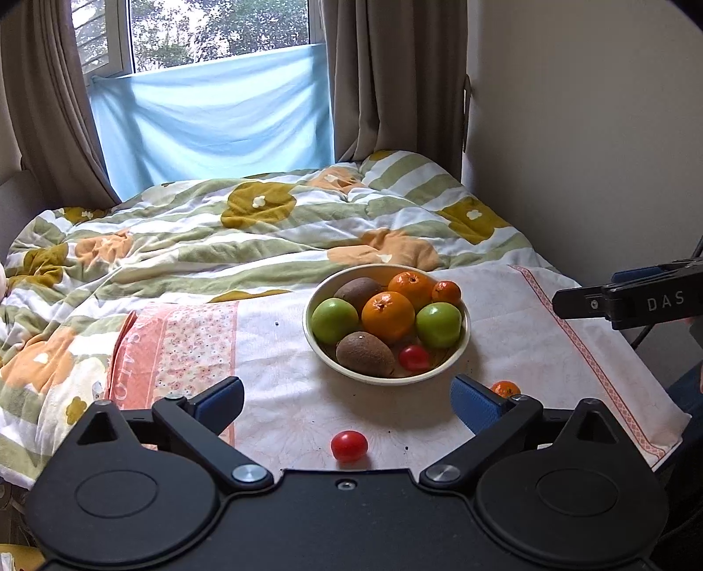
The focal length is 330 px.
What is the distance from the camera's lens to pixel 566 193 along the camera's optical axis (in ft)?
2.755

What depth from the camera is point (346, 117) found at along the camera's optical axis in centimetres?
118.8

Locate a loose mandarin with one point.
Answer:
(505, 389)

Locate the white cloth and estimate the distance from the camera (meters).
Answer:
[527, 334], 0.392 meters

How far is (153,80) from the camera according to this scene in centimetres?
102.6

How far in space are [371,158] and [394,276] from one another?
959 mm

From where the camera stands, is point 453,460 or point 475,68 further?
point 475,68

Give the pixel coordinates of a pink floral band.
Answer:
(176, 347)

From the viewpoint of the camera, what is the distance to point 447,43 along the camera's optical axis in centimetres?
102.4

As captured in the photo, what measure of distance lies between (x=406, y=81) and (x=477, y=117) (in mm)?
357

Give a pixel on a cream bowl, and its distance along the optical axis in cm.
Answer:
[464,341], 34.2 cm

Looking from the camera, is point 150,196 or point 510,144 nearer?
point 510,144

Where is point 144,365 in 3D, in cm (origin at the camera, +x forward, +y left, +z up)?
(36.1, 26.1, -7.9)

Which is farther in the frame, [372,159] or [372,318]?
[372,159]

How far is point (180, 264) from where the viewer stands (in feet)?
2.661

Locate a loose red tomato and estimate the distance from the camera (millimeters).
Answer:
(349, 445), 268 millimeters

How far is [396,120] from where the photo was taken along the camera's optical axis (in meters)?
1.156

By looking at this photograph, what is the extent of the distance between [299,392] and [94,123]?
154.8 centimetres

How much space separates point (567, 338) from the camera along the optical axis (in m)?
0.380

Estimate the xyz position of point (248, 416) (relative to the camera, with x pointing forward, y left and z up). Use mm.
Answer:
(316, 101, -116)

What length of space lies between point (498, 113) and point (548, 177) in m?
0.362

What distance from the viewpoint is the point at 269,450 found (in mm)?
289
